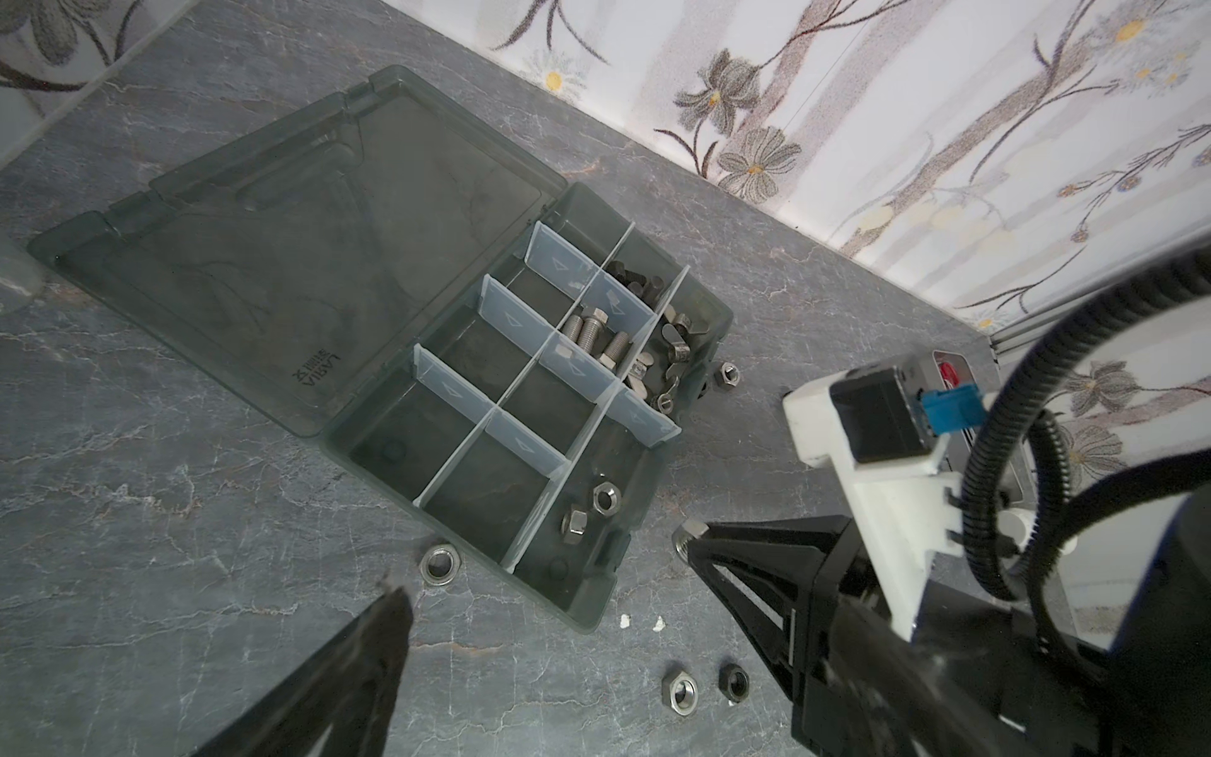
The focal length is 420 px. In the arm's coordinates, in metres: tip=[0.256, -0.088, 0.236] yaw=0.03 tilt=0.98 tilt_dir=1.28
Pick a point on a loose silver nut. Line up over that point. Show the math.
Loose silver nut: at (439, 563)
Where the gripper would land: (468, 598)
Gap right in the image ≈ -0.020 m
Gap up in the image ≈ 0.020 m
Image right, in the arm's axes = (cos(yaw), sin(yaw)) = (cos(0.03), sin(0.03)) = (1.000, 0.030)
Image up, in the arm's axes = (-sin(yaw), cos(yaw)) = (-0.030, 1.000)
Move = gap right * image right + gap up * image up = -0.020 * (1.000, 0.030) + 0.020 * (-0.030, 1.000) = (-0.021, 0.019) m
New position = tip + move = (0.256, -0.088) + (-0.021, 0.019) = (0.235, -0.069) m
Length of the move = sqrt((-0.021)^2 + 0.019^2) = 0.028 m
Lined up before moving (within 0.02 m)? 0.028 >= 0.02, so no
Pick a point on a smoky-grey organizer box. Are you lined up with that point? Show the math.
Smoky-grey organizer box: at (581, 593)
Where the gripper would land: (468, 598)
Gap right in the image ≈ 0.077 m
Gap up in the image ≈ 0.002 m
Image right, in the arm's axes = (cos(yaw), sin(yaw)) = (cos(0.03), sin(0.03)) = (1.000, 0.030)
Image up, in the arm's axes = (-sin(yaw), cos(yaw)) = (-0.030, 1.000)
Move = gap right * image right + gap up * image up = 0.077 * (1.000, 0.030) + 0.002 * (-0.030, 1.000) = (0.077, 0.004) m
New position = tip + move = (0.256, -0.088) + (0.077, 0.004) = (0.333, -0.084) m
Length of the move = sqrt(0.077^2 + 0.004^2) = 0.077 m
Lined up (within 0.02 m)? 0.077 >= 0.02, so no
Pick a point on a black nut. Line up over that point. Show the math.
Black nut: at (733, 682)
Where the gripper would land: (468, 598)
Gap right in the image ≈ 0.210 m
Gap up in the image ≈ -0.059 m
Image right, in the arm's axes = (cos(yaw), sin(yaw)) = (cos(0.03), sin(0.03)) = (1.000, 0.030)
Image up, in the arm's axes = (-sin(yaw), cos(yaw)) = (-0.030, 1.000)
Move = gap right * image right + gap up * image up = 0.210 * (1.000, 0.030) + (-0.059) * (-0.030, 1.000) = (0.212, -0.053) m
New position = tip + move = (0.256, -0.088) + (0.212, -0.053) = (0.468, -0.141) m
Length of the move = sqrt(0.212^2 + (-0.053)^2) = 0.219 m
Lined up before moving (within 0.02 m)? 0.219 >= 0.02, so no
